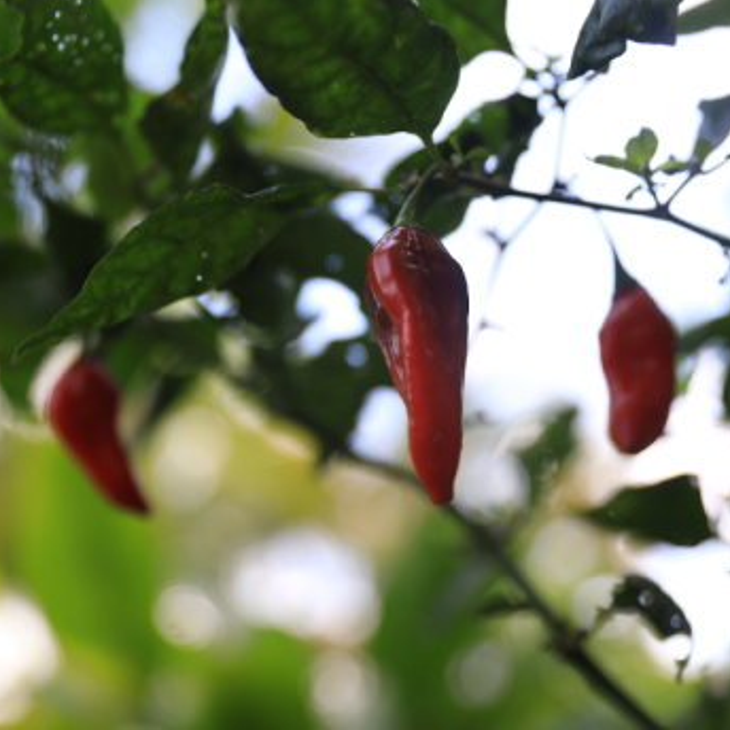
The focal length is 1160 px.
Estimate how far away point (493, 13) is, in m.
0.216
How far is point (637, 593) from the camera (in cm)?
21.8
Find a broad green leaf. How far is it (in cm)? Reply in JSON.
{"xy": [177, 255], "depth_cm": 18.9}
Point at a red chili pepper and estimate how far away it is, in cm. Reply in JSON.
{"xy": [423, 346], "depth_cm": 17.6}
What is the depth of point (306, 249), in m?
0.248
